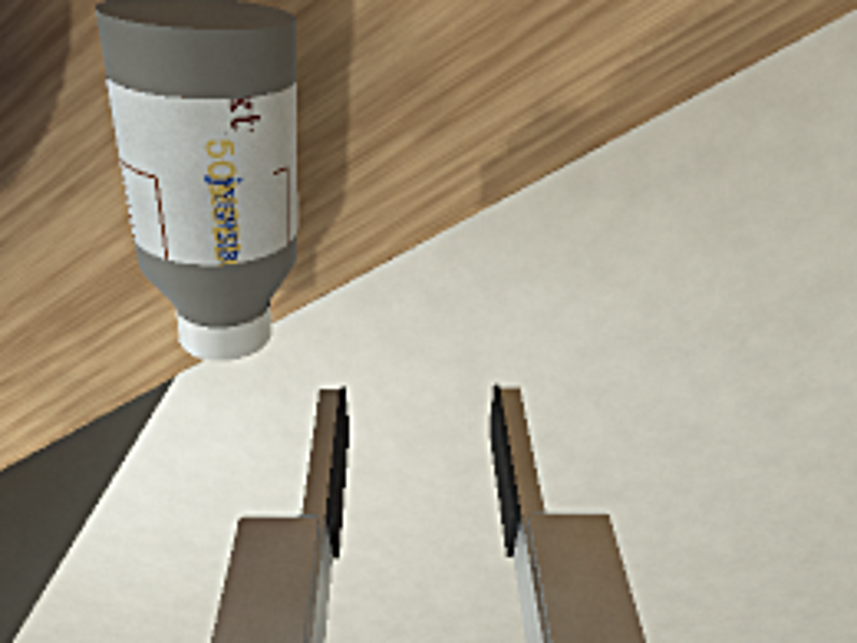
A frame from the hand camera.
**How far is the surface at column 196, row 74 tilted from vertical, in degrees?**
74

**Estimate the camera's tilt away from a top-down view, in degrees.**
35

